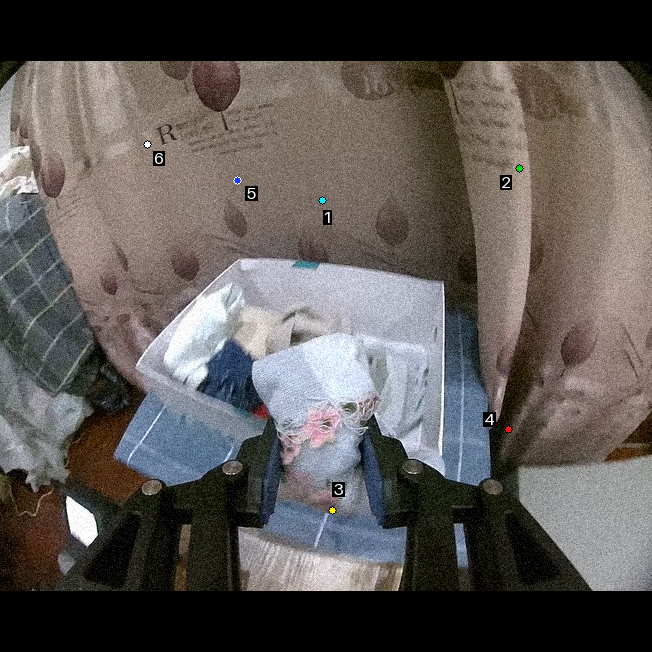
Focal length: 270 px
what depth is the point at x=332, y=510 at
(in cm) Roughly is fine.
It's 9 cm away.

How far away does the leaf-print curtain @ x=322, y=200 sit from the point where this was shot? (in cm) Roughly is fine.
About 40 cm.

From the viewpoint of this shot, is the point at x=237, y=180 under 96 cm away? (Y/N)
Y

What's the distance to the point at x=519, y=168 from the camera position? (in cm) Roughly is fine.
The depth is 15 cm.

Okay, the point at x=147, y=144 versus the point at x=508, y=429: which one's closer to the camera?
The point at x=147, y=144, it seems.

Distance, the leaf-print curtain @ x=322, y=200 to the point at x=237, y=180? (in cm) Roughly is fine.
My estimate is 16 cm.

